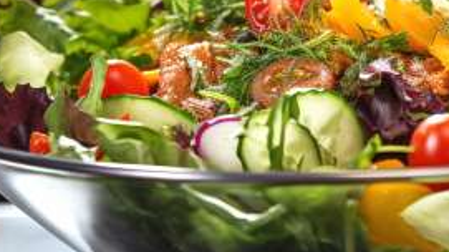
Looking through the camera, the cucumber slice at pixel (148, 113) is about 889 mm away.
